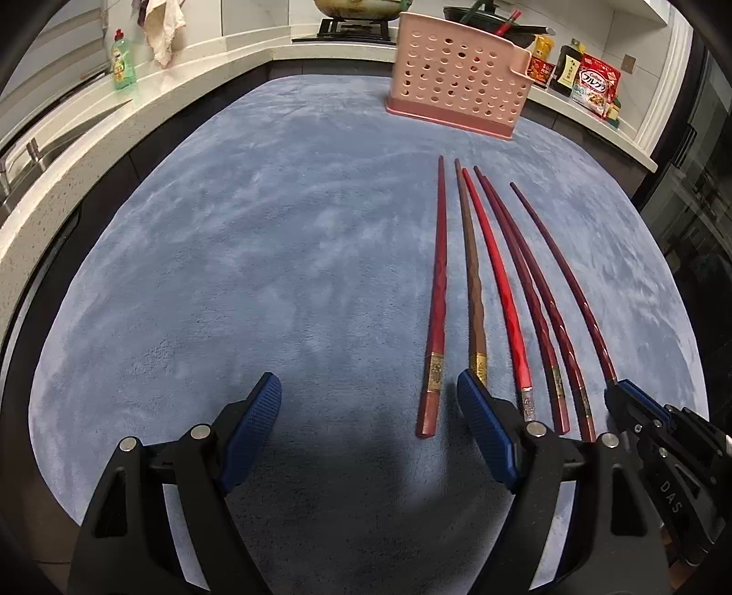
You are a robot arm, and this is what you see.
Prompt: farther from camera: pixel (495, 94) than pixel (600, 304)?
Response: yes

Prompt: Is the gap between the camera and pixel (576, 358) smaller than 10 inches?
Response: yes

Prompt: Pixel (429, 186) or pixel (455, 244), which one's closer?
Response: pixel (455, 244)

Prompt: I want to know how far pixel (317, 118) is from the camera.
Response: 10.7 inches

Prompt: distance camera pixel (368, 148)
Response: 9.2 inches

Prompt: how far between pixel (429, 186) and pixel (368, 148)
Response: 2.8 inches

